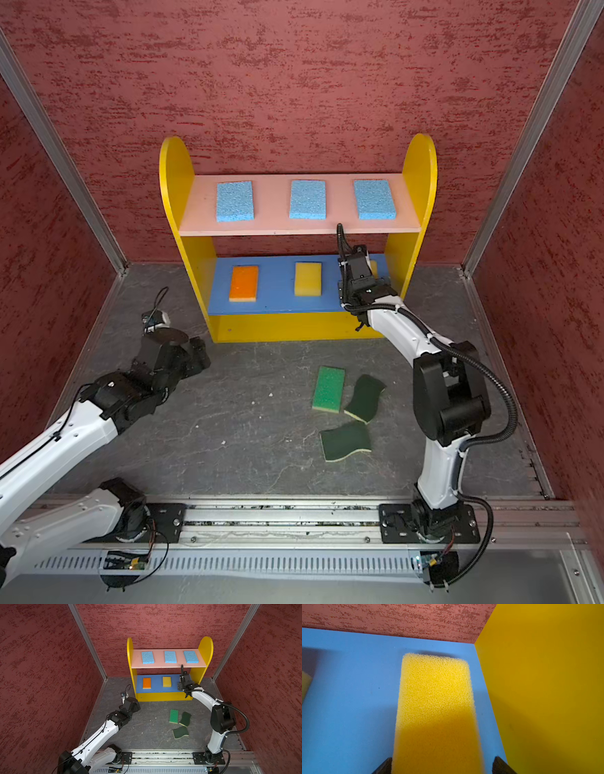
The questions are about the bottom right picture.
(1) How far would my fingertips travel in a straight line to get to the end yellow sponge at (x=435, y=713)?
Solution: about 1.5 inches
